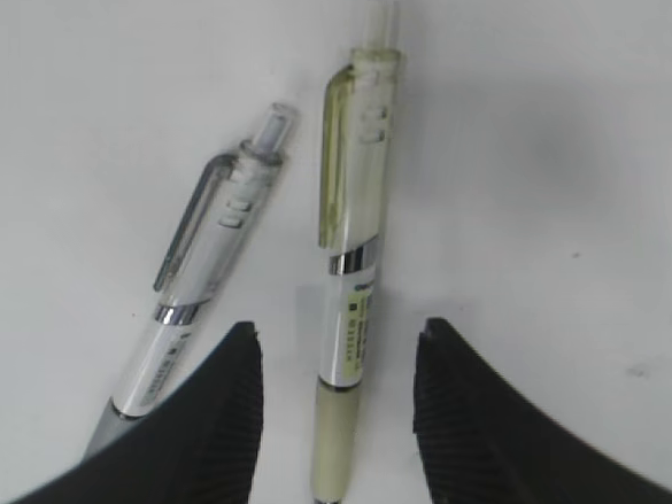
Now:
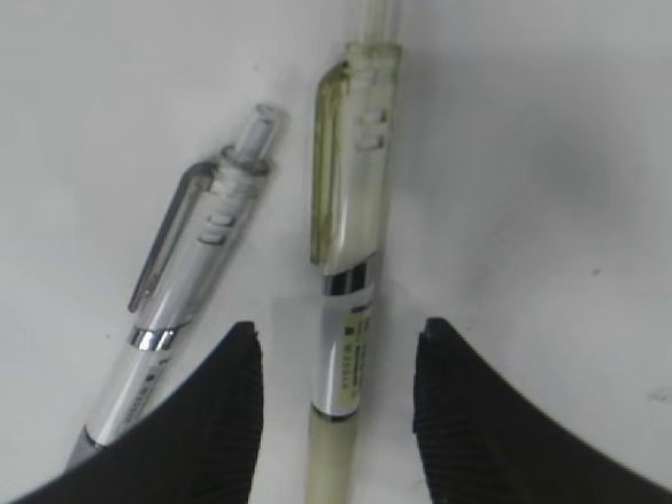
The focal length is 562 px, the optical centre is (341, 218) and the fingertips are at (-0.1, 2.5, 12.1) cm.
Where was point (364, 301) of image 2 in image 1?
[366, 280]
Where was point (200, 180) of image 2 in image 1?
[221, 170]
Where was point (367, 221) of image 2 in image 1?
[369, 207]
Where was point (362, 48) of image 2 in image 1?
[365, 53]
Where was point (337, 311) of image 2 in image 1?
[342, 289]
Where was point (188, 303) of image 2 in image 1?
[209, 282]
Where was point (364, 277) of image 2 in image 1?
[367, 258]
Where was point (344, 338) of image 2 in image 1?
[348, 313]
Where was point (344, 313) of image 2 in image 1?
[348, 291]
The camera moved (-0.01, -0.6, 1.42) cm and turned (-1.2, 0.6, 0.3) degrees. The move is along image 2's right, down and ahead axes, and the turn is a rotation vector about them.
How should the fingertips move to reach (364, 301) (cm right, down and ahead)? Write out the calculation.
In image 1: (366, 280)
Lens distortion: small
Corrected for the turn = (366, 280) rotated by (1.2, -0.6, -0.3) degrees = (360, 268)
Shift in y = 268 - 301 = -33 px
Pixels from centre = 268 - 218 = 50 px
Depth = (focal length · move down - pixels from centre · move ahead) / shift = (562 · (-0.6) - 50 · 1.42) / (-33) = (-337.2 - 71) / (-33) = -408.2 / (-33) = 12.4 cm
Right of the camera = (x - centre x) · depth / focal length = (364 - 341) · 12.4 / 562 = 0.5 cm
Down from the camera = (y - centre y) · depth / focal length = (301 - 218) · 12.4 / 562 = 1.8 cm
Offset = (right, down, depth) - fingertips = (0.5, 1.8, 12.4) - (-0.1, 2.5, 12.1) = (0.6, -0.7, 0.3) cm
Between the fingers? maybe
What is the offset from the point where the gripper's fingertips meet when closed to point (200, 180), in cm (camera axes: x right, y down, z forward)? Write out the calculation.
In image 1: (221, 170)
Lens distortion: small
Corrected for the turn = (221, 170) rotated by (1.2, -0.6, -0.3) degrees = (214, 159)
Shift in y = 159 - 180 = -21 px
Pixels from centre = 159 - 218 = -59 px
Depth = (focal length · move down - pixels from centre · move ahead) / shift = (562 · (-0.6) - (-59) · 1.42) / (-21) = (-337.2 - (-83.78)) / (-21) = -253.42 / (-21) = 12.1 cm
Right of the camera = (x - centre x) · depth / focal length = (200 - 341) · 12.1 / 562 = -3.0 cm
Down from the camera = (y - centre y) · depth / focal length = (180 - 218) · 12.1 / 562 = -0.8 cm
Offset = (right, down, depth) - fingertips = (-3.0, -0.8, 12.1) - (-0.1, 2.5, 12.1) = (-2.9, -3.3, 0.0) cm
Between the fingers? no
